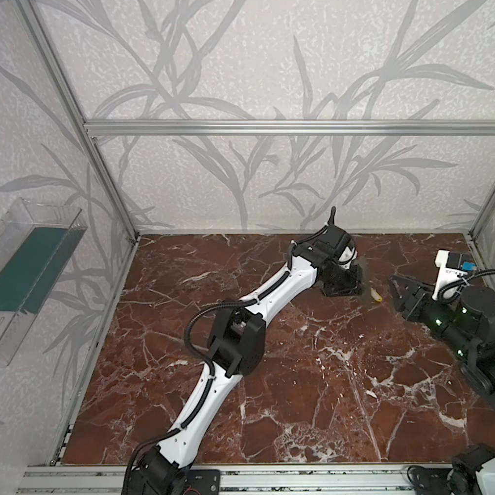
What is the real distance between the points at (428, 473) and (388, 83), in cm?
91.2
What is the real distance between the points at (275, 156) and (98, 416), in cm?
82.1
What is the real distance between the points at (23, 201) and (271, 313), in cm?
58.4
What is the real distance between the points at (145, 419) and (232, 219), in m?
0.663
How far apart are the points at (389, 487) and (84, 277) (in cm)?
93.5
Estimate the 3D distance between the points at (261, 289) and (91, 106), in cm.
68.6
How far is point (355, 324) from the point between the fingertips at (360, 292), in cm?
10.1
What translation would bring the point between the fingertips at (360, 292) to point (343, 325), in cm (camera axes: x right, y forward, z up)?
-3.8, 3.7, -9.7
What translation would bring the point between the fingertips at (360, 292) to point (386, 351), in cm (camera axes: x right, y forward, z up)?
6.8, -1.3, -15.6
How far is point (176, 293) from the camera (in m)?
1.081
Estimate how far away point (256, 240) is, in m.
1.214
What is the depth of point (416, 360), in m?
0.948
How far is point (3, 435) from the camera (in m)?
0.722
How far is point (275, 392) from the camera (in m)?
0.890
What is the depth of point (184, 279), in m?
1.117
